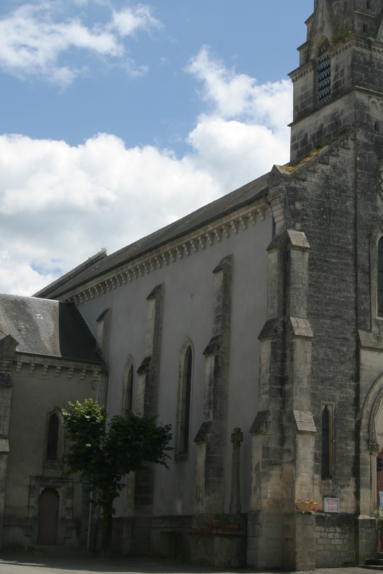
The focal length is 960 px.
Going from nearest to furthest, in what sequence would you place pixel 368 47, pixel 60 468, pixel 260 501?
pixel 260 501 → pixel 368 47 → pixel 60 468

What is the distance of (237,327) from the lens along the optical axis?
31153 mm

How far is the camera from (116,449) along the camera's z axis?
33010 millimetres

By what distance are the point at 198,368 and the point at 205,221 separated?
5.18m

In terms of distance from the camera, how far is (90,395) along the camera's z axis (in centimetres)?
4112

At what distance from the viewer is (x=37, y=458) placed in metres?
39.3

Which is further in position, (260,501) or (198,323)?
(198,323)

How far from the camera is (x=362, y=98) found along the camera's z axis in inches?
1234

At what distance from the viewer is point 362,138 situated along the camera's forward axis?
102 ft

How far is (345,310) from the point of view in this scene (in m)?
29.3

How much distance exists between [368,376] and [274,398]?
11.6 feet

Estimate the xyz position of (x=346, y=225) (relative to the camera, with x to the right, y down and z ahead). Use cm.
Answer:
(489, -192, 2997)

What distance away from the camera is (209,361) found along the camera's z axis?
103ft

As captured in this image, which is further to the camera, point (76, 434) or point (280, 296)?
point (76, 434)

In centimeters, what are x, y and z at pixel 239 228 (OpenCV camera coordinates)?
(161, -196, 3194)

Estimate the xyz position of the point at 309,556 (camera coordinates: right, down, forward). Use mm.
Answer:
(3244, 7271, 26810)

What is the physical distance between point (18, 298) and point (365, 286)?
1959cm

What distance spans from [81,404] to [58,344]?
24.3 feet

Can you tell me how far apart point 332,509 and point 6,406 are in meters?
15.5

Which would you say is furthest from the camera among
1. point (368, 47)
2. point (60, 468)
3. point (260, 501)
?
point (60, 468)

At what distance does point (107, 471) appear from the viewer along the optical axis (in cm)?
3338

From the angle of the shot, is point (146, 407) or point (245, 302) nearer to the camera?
point (245, 302)

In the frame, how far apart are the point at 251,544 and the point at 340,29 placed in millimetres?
17494
